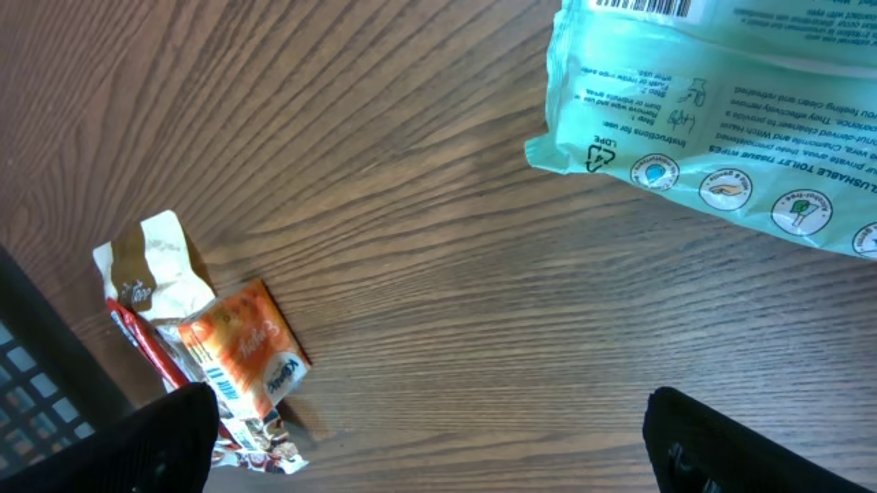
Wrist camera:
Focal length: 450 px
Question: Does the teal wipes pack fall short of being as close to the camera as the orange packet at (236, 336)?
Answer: No.

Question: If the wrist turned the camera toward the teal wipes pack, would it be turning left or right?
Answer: Right.

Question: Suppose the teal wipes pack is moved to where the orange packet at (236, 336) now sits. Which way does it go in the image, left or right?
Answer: Left.

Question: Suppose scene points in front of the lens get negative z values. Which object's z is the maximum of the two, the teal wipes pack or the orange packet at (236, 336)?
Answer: The teal wipes pack.

